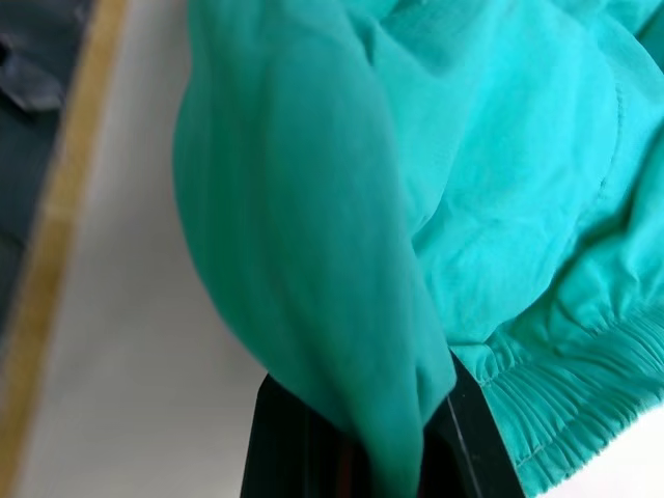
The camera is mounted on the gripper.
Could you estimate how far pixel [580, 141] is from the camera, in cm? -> 11.2 cm
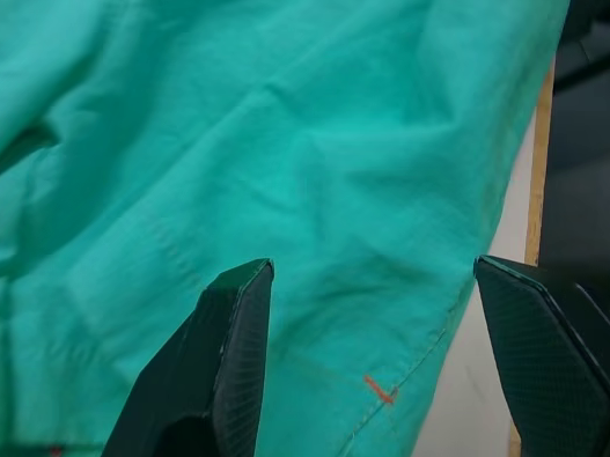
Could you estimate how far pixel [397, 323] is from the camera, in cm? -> 12.8 cm
